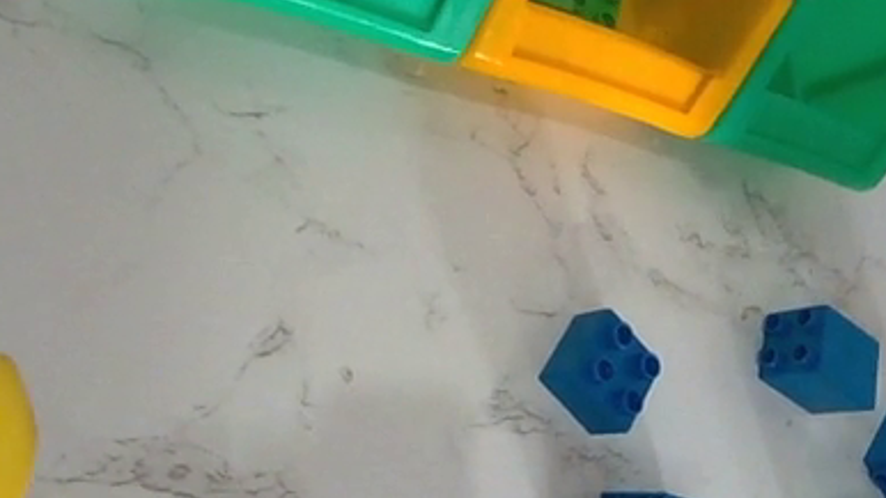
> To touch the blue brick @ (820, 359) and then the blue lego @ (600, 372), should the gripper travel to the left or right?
left
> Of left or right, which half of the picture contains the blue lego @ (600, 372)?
right
